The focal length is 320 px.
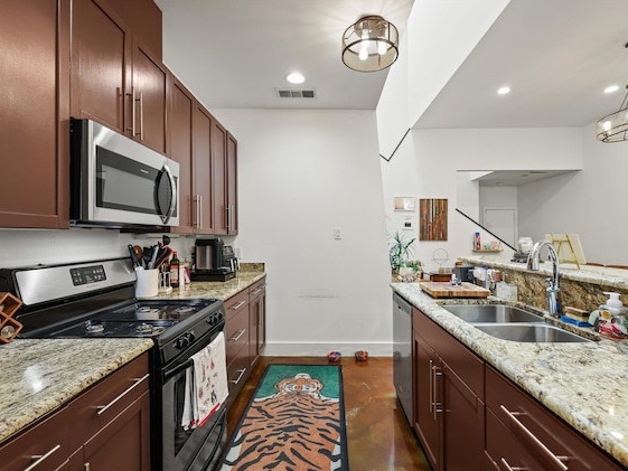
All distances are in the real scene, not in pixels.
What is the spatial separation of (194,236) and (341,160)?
66.0 inches

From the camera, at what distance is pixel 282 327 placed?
3462 millimetres

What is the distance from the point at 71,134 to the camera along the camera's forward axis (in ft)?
4.04

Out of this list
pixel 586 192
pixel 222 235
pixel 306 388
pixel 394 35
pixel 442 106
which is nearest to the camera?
pixel 394 35

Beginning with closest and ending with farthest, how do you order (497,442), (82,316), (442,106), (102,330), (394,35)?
1. (497,442)
2. (102,330)
3. (82,316)
4. (394,35)
5. (442,106)

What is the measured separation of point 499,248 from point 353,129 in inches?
120

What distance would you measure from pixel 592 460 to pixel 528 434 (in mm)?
200

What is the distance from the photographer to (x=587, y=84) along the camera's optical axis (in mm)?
3502

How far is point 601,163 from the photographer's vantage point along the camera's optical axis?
4498 millimetres

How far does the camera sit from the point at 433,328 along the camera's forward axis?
5.20ft

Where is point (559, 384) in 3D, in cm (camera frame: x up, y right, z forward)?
(-38, 62, 79)

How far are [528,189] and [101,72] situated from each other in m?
7.51

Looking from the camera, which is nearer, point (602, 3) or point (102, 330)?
point (102, 330)

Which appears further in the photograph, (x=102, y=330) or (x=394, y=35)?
(x=394, y=35)

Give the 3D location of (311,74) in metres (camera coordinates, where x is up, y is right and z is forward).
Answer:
(1.32, -0.01, 2.65)

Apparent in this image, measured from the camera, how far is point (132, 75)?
1634 mm

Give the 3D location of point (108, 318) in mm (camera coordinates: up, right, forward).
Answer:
(-395, -978, 1574)

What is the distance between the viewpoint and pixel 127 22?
167 cm

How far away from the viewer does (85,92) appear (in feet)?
4.29

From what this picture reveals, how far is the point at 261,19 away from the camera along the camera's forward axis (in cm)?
199

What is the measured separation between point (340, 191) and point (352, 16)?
172cm

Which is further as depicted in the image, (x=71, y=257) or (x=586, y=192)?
(x=586, y=192)

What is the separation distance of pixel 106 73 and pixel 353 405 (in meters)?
2.50
